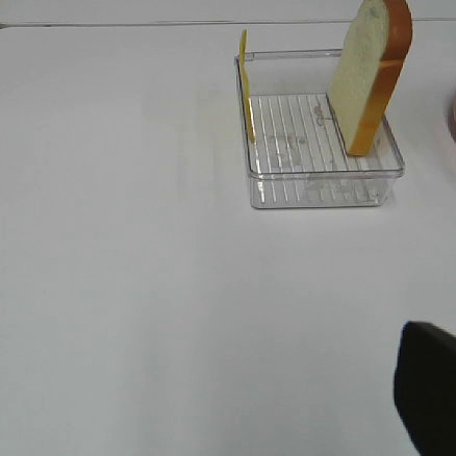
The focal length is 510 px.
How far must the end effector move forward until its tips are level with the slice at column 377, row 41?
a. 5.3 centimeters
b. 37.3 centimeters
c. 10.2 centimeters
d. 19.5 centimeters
b
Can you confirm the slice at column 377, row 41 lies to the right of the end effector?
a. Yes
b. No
a
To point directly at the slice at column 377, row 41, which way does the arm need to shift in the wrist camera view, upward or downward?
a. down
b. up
b
